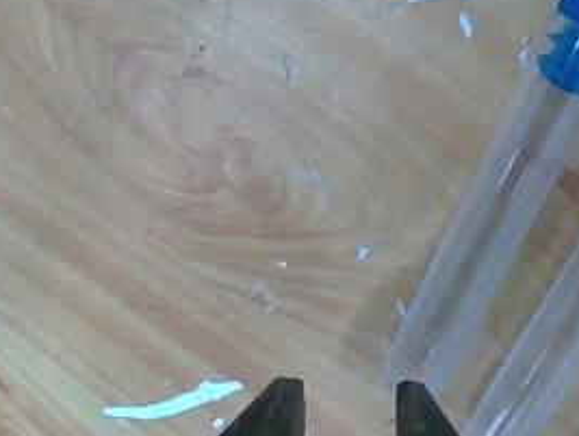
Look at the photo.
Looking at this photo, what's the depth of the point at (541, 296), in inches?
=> 6.0 inches
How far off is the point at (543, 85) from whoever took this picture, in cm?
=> 14.0 centimetres
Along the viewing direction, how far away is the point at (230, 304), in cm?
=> 17.1 centimetres
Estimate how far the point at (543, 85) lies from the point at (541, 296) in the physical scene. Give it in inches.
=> 1.5 inches
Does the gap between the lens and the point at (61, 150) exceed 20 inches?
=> No
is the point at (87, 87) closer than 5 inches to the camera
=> No
